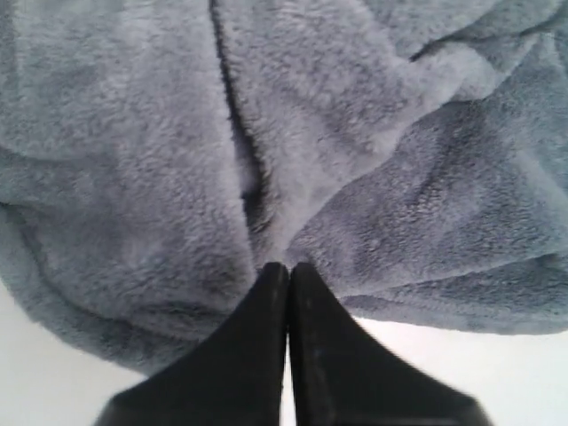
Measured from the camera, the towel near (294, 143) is 0.153 m away.
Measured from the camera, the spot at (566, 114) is 0.221 m away.
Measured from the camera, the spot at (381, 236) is 0.213 m away.
